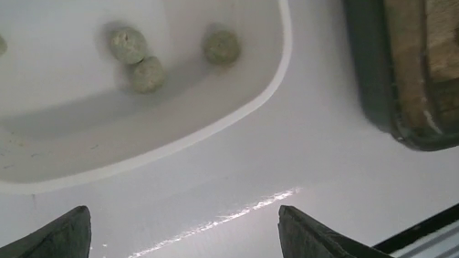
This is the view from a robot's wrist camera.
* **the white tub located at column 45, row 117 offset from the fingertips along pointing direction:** 148mm
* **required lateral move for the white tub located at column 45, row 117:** left
